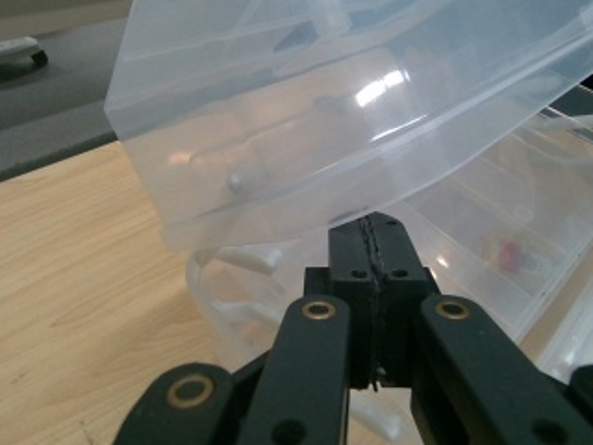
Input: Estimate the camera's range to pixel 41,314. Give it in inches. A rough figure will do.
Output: Looks like 12 inches.
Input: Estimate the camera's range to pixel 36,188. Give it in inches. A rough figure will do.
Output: Looks like 16 inches.
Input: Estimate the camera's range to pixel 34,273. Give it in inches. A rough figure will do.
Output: Looks like 13 inches.
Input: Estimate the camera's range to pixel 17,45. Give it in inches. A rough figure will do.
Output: Looks like 59 inches.
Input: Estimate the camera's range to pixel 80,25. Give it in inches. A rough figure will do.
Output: Looks like 47 inches.
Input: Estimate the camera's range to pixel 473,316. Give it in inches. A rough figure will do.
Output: Looks like 3 inches.
